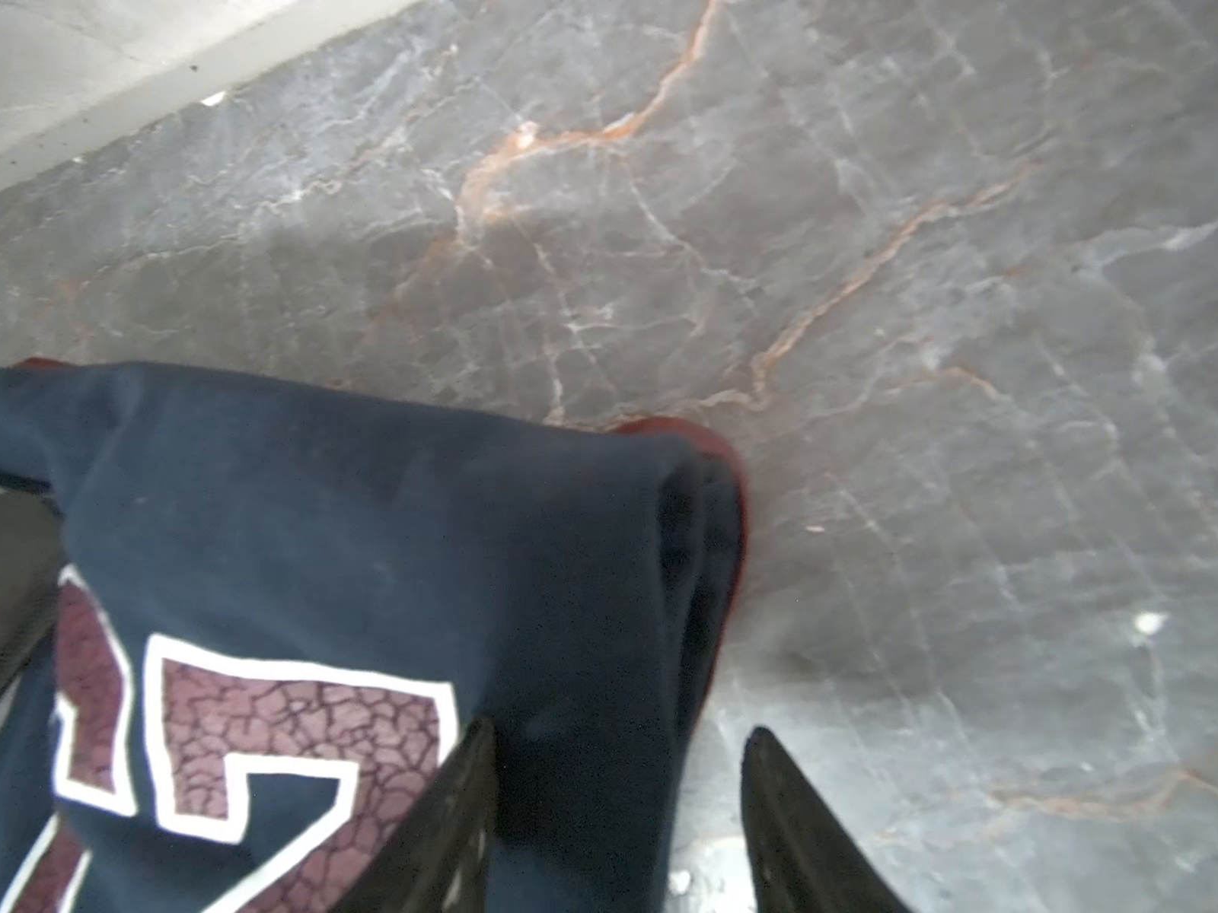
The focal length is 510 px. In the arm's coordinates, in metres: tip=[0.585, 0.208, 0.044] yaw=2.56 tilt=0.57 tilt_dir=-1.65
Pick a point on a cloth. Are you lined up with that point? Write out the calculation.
Cloth: pixel (159, 800)
Spot straight below the gripper: (619, 747)
Error right in the picture ≈ -0.091 m
Error up in the picture ≈ -0.013 m
Picture right, in the arm's axes = (cos(yaw), sin(yaw)) = (cos(2.56), sin(2.56)) = (-0.836, 0.549)
Picture up, in the arm's axes = (-sin(yaw), cos(yaw)) = (-0.549, -0.836)
Move = error right × picture right + error up × picture up = -0.091 × (-0.836, 0.549) + (-0.013) × (-0.549, -0.836) = (0.083, -0.039) m
Goal = tip + move = (0.585, 0.208) + (0.083, -0.039) = (0.668, 0.169) m
Length of the move = √(0.083² + (-0.039)²) = 0.092 m
Lined up (within 0.02 m)? 0.092 ≥ 0.02, so no
